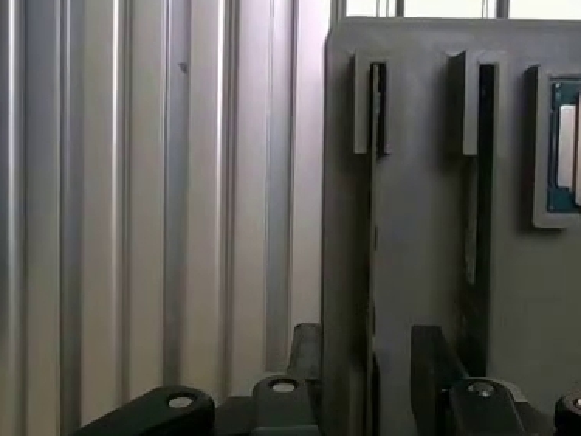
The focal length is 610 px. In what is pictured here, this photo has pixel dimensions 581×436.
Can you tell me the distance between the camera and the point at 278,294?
0.239m

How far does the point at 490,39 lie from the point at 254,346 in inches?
5.74

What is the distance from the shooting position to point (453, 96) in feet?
0.698

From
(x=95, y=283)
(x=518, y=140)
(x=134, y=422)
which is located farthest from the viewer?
(x=95, y=283)

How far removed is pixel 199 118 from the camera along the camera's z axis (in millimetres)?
232

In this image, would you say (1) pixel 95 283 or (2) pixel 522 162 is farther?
(1) pixel 95 283

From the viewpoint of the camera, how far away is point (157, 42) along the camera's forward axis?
230mm

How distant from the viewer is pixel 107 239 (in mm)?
238

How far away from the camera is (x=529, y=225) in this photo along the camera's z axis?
0.223m

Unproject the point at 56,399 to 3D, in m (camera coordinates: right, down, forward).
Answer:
(-0.091, 0.070, 0.245)

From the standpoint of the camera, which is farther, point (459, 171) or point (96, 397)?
point (96, 397)

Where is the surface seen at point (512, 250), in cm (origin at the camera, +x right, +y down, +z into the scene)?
(8.2, 1.2, 22.4)

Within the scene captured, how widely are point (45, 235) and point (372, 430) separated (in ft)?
0.468

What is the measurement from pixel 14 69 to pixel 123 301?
98 mm

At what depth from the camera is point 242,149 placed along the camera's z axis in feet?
0.763

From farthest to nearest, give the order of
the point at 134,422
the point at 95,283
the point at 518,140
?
the point at 95,283 → the point at 518,140 → the point at 134,422

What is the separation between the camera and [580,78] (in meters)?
0.206

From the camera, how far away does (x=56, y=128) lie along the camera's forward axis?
0.234 meters

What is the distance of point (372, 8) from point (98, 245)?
138 mm

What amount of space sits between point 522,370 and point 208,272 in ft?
0.409

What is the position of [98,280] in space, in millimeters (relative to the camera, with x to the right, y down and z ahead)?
(-74, 23, 240)

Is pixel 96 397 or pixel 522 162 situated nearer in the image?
pixel 522 162

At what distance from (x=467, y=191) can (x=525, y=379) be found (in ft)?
0.245
